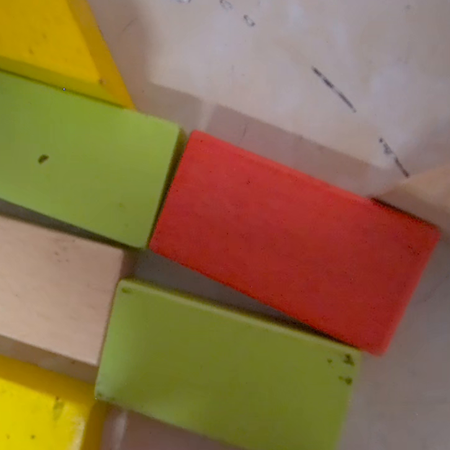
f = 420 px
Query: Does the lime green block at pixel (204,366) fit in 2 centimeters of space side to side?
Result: Nope.
